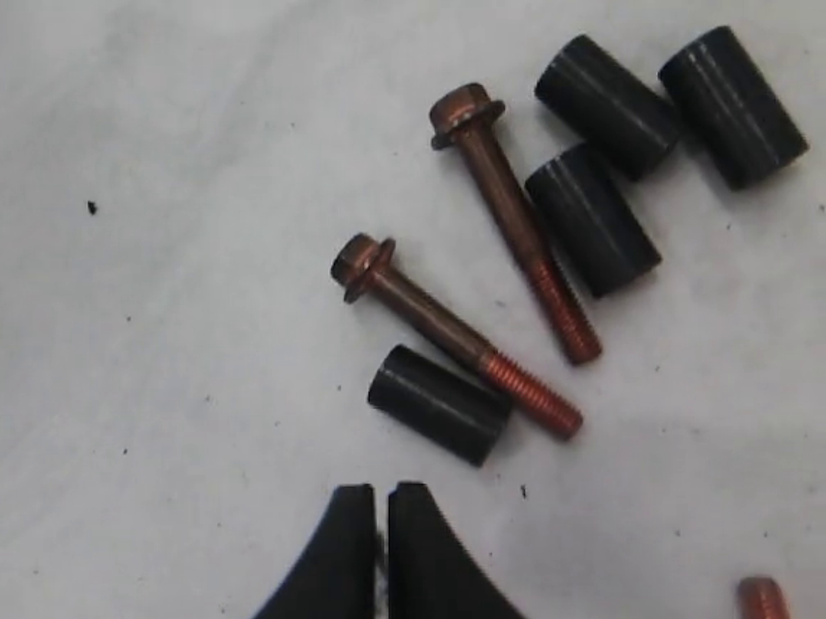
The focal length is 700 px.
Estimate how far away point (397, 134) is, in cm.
18.9
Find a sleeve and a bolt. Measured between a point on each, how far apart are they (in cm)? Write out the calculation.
Sleeve: at (438, 405), depth ≈ 17.2 cm
Bolt: at (452, 336), depth ≈ 17.7 cm
Difference in the image plane ≈ 1.7 cm
Depth difference = 17.7 - 17.2 = 0.5 cm
Total distance = √(difference in the image plane² + depth difference²) = √(1.7² + 0.5²) = 1.8 cm
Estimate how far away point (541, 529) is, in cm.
18.2
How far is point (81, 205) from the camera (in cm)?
21.3
